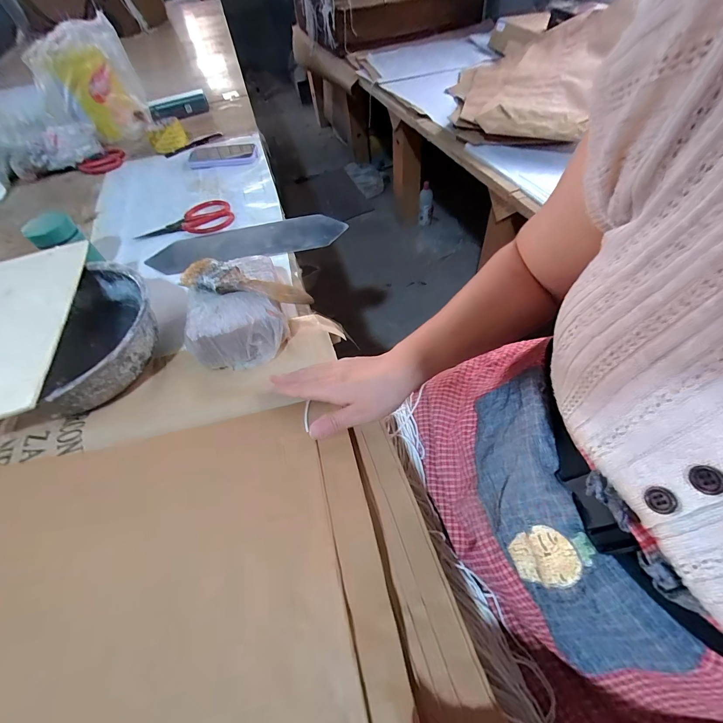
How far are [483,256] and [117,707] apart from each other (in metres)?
1.20

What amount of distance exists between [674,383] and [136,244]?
2.506ft

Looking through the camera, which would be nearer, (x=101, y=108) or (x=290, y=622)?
(x=290, y=622)

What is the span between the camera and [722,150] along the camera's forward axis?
0.15m

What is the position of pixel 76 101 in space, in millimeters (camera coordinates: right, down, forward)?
(-732, -668, 856)

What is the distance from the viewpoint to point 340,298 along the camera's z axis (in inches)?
65.65

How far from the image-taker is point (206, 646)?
0.23 metres

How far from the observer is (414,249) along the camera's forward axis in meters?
1.69

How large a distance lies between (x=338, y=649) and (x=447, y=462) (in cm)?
20.6

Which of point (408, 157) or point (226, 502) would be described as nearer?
point (226, 502)

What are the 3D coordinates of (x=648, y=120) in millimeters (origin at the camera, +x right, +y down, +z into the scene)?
(148, -124, 172)

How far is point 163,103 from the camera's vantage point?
39.10 inches

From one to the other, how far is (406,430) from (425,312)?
0.99 metres

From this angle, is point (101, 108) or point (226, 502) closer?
point (226, 502)

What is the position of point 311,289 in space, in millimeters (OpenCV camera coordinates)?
(-237, -344, 1593)

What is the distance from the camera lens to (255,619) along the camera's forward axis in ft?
0.80

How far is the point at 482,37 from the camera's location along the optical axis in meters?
1.38

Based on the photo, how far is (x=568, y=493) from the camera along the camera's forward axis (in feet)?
0.82

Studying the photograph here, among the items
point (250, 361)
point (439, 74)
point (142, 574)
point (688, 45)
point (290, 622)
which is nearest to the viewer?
point (688, 45)

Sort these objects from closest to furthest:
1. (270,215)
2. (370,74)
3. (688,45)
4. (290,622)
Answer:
(688,45) < (290,622) < (270,215) < (370,74)

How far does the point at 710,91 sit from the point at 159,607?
44.9 cm

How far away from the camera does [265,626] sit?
24.2 centimetres

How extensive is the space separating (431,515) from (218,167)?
0.85 meters
